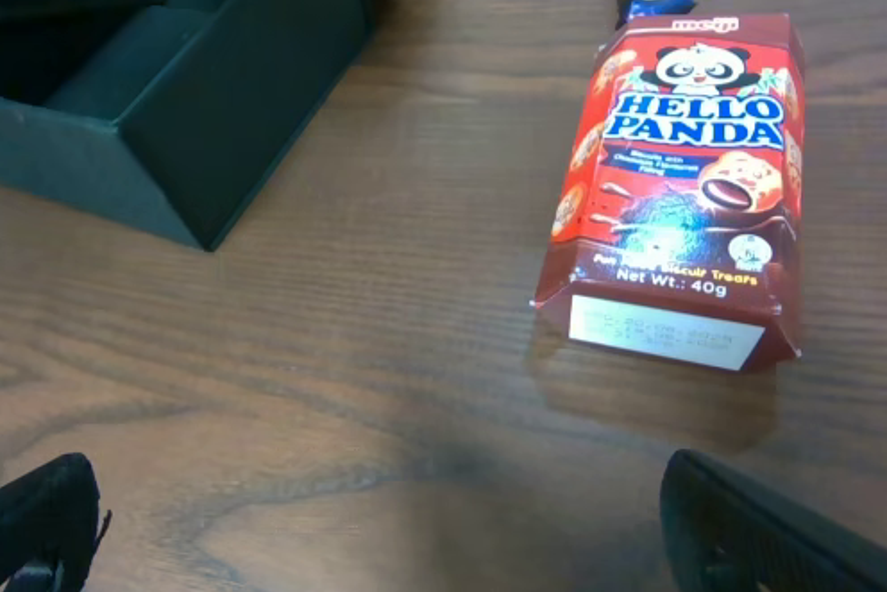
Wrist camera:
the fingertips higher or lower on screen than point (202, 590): Higher.
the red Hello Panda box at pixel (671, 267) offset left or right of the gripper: Right by 9.0 centimeters.
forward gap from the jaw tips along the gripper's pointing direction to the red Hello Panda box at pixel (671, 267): 8.9 centimeters.
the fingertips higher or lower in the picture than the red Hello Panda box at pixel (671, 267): Lower.
